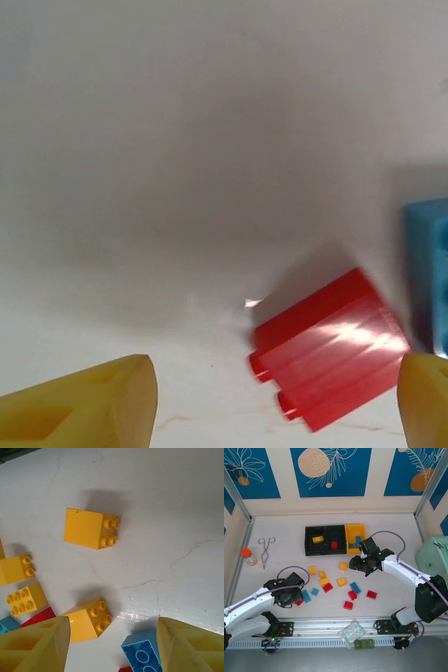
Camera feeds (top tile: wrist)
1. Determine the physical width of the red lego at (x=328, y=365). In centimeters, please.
About 3.8 cm.
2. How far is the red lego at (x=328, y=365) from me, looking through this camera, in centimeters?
About 11.9 cm.
